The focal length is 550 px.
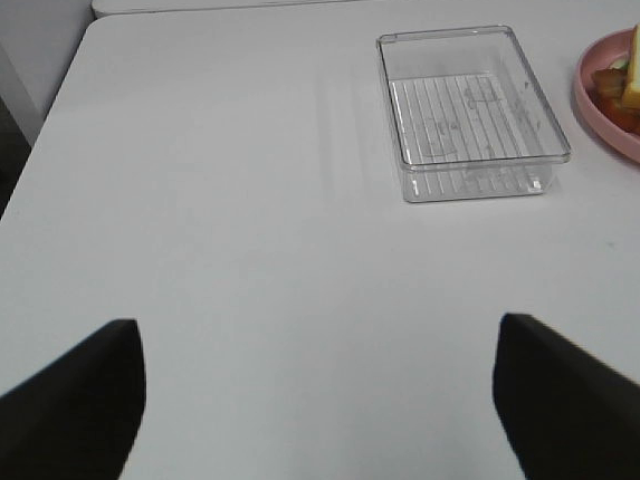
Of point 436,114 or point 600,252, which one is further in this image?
point 436,114

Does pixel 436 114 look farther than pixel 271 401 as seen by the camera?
Yes

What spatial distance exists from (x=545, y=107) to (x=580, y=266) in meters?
0.14

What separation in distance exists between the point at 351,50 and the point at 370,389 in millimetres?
392

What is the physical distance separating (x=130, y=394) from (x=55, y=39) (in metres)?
0.61

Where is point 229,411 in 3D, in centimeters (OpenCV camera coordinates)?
(-5.9, 11.1, 36.8)

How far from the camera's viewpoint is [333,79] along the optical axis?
1.902 ft

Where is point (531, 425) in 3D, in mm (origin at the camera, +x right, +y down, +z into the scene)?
(40, 35, 107)

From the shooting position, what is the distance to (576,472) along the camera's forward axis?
91 mm

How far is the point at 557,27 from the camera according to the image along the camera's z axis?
620 millimetres

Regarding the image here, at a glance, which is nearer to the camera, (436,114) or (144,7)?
(436,114)

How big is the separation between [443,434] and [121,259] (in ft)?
0.91

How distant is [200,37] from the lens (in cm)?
64.0

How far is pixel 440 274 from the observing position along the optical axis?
0.43 m

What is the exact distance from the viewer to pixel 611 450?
0.08 m

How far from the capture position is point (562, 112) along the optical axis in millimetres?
533

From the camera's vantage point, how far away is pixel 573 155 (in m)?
0.50

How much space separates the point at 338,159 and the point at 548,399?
42.1 cm

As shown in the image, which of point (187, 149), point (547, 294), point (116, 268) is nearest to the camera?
point (547, 294)

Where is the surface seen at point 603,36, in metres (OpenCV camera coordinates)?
(0.287, -0.206, 0.553)

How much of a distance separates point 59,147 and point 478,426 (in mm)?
443

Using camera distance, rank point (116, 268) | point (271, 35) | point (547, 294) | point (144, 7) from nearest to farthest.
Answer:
point (547, 294) < point (116, 268) < point (271, 35) < point (144, 7)

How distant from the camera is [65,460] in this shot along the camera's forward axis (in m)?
0.09
